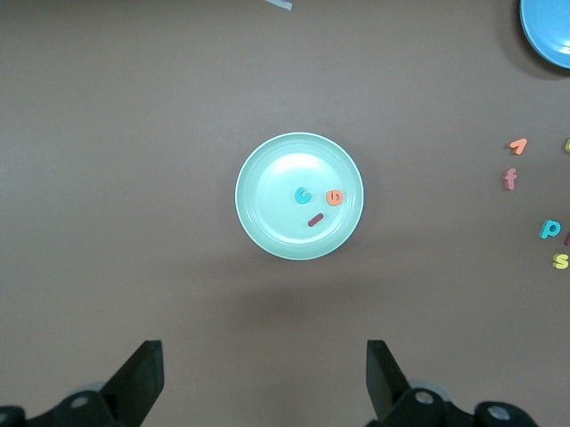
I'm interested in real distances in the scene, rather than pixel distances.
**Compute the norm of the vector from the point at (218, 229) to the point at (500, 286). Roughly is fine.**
Approximately 48 centimeters.

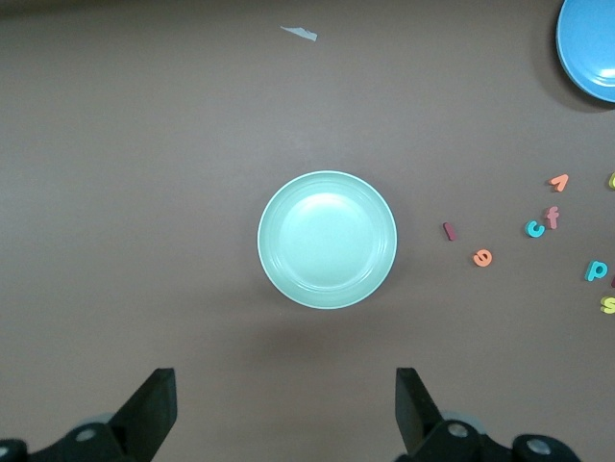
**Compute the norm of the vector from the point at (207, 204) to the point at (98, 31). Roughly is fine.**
Approximately 29 centimeters.

